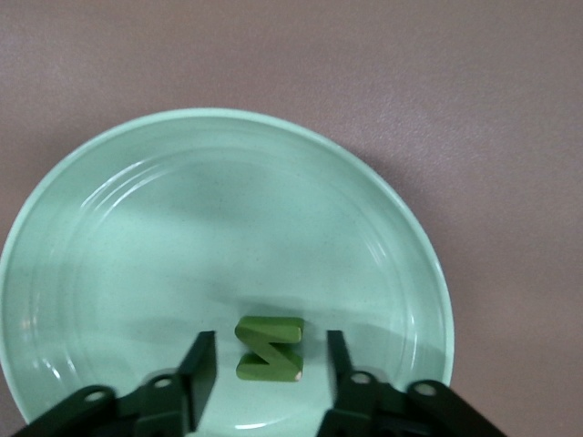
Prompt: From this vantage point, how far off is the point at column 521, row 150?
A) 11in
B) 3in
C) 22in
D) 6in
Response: D

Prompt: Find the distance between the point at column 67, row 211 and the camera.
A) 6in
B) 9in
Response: A

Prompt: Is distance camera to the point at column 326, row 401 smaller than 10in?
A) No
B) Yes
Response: B

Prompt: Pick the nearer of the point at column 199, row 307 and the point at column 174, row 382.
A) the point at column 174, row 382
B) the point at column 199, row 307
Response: A

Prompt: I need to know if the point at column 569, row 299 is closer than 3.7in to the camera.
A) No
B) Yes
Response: A

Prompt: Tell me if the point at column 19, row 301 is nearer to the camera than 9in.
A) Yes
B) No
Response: A

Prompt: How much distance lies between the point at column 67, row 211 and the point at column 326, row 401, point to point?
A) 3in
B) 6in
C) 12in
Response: B

